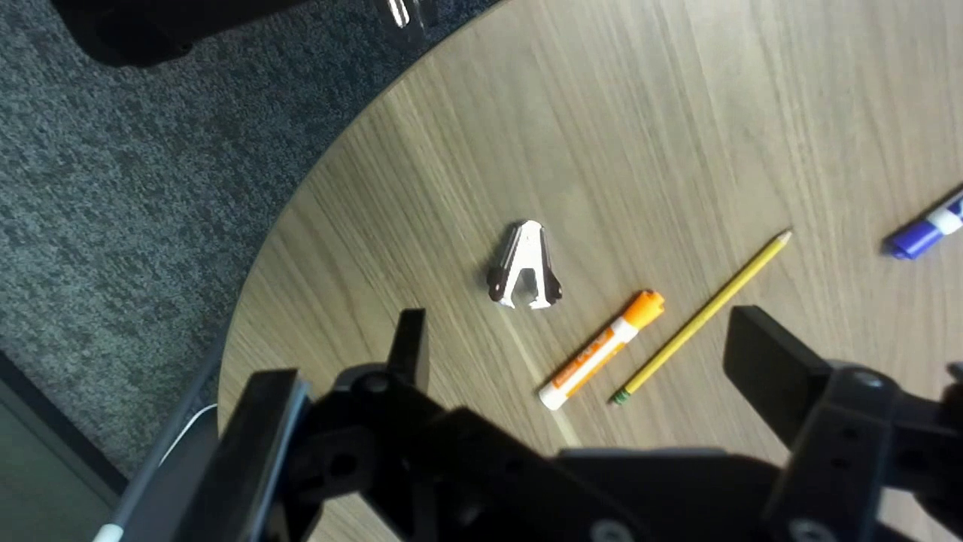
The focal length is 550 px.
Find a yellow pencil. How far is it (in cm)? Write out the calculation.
Location: (703, 316)
Opposite edges: (614, 402), (790, 231)
Span in the image = √((790 − 614)² + (402 − 231)²) = 245 px
Physical span ≈ 18.2 cm
Distance from the camera = focal length × physical span ÷ span in the image = 550 × 18.2 ÷ 245 = 40.9 cm
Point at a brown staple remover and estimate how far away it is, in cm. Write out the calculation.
Location: (529, 252)
Opposite edges: (487, 278), (549, 259)
Span in the image = √((549 − 487)² + (278 − 259)²) = 65 px
Physical span ≈ 4.4 cm
Distance from the camera = focal length × physical span ÷ span in the image = 550 × 4.4 ÷ 65 = 37.2 cm
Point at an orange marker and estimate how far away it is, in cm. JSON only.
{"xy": [602, 349], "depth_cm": 41.1}
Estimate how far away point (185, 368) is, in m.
1.333
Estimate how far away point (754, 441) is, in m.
0.478
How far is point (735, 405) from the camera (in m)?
0.456
